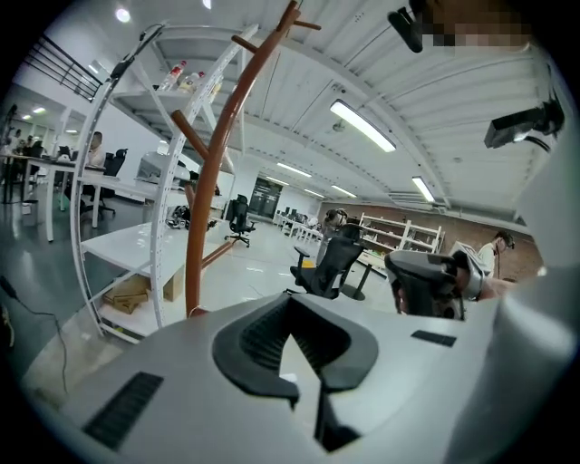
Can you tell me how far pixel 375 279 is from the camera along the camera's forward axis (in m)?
3.509

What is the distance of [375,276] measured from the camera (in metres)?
3.777

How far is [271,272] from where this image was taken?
235.1cm

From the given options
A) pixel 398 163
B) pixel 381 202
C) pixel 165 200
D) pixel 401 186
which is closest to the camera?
pixel 165 200

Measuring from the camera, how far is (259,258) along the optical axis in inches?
108.89

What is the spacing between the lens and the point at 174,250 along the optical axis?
0.762 m

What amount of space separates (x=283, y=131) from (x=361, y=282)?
350.3cm

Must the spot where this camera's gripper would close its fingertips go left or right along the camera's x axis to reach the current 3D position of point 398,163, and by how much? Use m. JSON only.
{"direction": "right", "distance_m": 2.505}

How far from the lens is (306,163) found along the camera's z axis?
4.344 m

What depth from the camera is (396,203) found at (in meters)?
4.270

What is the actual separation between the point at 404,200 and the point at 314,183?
3300 mm

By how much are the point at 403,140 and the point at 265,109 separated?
2.604 meters

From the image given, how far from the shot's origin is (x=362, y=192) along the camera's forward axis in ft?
16.549

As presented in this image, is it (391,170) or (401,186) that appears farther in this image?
(401,186)

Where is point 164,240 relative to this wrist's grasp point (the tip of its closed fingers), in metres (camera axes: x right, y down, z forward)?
(-0.943, 0.017, 0.704)

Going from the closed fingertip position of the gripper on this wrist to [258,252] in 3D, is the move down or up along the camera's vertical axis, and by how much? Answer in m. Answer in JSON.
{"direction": "down", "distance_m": 0.435}

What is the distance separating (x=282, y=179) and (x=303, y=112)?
3016 mm

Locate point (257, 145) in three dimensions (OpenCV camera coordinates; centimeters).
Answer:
(-99.1, -268.1, 381.2)

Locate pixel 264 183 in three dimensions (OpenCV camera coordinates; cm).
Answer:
(-95.2, -178.9, 492.3)

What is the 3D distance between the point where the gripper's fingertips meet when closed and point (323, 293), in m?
1.363

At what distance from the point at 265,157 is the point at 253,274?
3988 mm

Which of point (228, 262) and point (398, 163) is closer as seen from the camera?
point (228, 262)

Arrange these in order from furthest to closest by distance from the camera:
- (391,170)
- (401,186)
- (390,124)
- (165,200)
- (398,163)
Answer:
(401,186), (391,170), (398,163), (390,124), (165,200)

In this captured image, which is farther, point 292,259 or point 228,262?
point 292,259

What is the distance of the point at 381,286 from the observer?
10.070ft

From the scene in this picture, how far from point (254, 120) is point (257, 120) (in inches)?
3.07

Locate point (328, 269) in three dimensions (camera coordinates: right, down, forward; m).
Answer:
(0.391, 0.388, 1.323)
